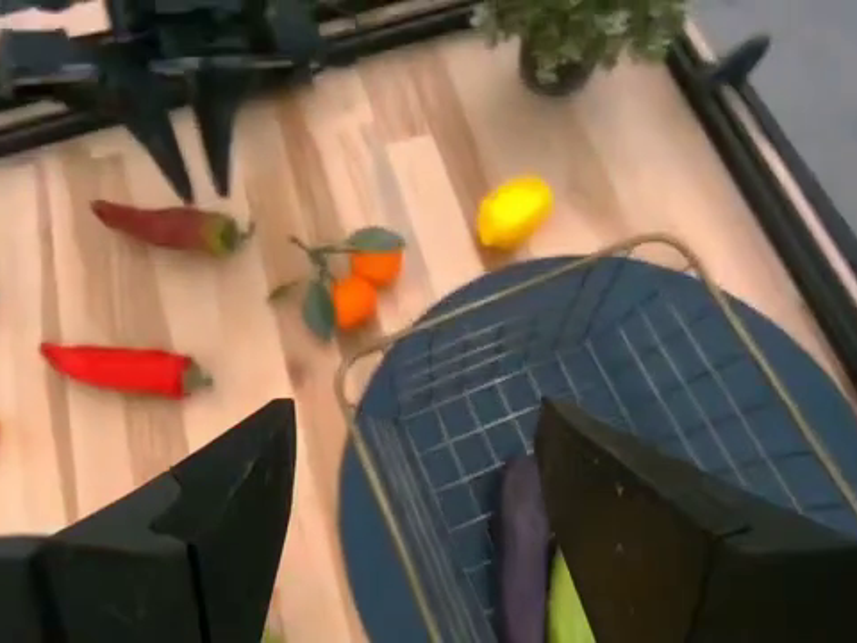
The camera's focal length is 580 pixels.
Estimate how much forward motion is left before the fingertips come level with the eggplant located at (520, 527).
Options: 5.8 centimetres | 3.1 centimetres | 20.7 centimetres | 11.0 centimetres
20.7 centimetres

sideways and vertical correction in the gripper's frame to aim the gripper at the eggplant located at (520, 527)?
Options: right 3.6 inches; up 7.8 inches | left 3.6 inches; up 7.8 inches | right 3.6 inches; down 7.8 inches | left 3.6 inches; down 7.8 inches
right 3.6 inches; down 7.8 inches

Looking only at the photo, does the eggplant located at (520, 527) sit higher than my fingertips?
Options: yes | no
no

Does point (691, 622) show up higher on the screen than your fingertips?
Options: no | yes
no

